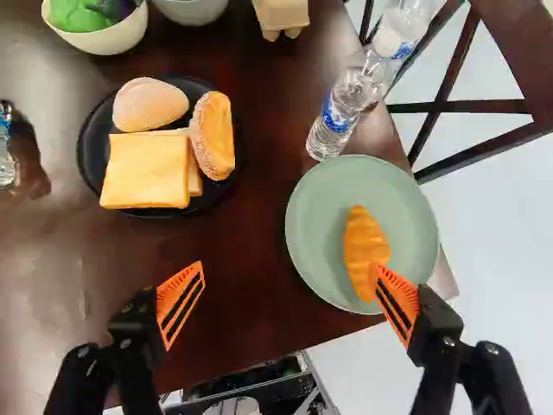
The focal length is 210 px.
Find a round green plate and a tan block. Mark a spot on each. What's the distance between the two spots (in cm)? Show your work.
Round green plate: at (329, 203), depth: about 34.6 cm
Tan block: at (283, 15), depth: about 36.9 cm
Gap in the image plane: about 35.6 cm
Depth gap = 36.9 - 34.6 = 2.3 cm
Total distance = sqrt(gap in the image plane^2 + depth gap^2) = sqrt(35.6^2 + 2.3^2) = 35.7 cm
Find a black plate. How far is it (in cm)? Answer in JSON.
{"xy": [91, 137], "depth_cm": 32.0}
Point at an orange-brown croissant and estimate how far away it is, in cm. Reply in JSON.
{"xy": [364, 252], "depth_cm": 29.9}
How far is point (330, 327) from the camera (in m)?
0.308
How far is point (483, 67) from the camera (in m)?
1.415
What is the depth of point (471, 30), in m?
0.432
